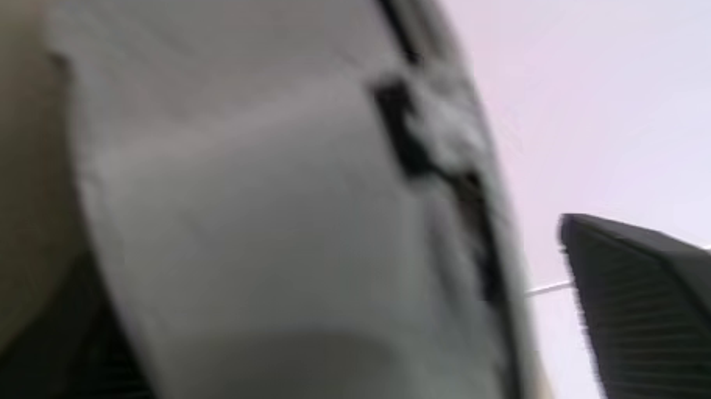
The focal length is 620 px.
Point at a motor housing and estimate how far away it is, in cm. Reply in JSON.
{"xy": [278, 209], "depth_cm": 6.2}
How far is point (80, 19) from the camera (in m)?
0.069
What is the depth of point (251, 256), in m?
0.062
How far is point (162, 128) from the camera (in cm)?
6.3
